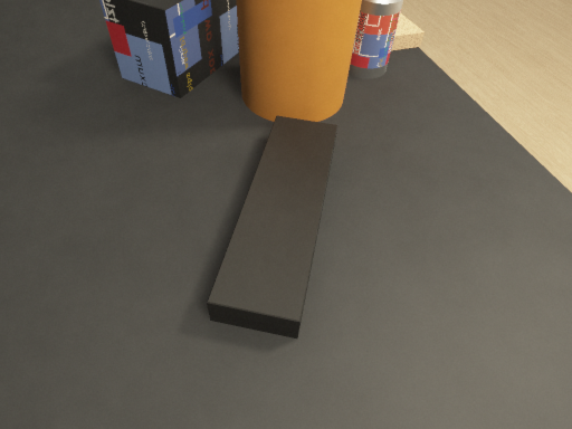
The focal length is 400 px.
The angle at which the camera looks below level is 49 deg.
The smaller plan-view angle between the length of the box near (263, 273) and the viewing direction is 9 deg.
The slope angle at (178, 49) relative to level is 89 deg.
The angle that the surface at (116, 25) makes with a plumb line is 0 deg.
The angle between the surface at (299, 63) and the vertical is 1 deg.
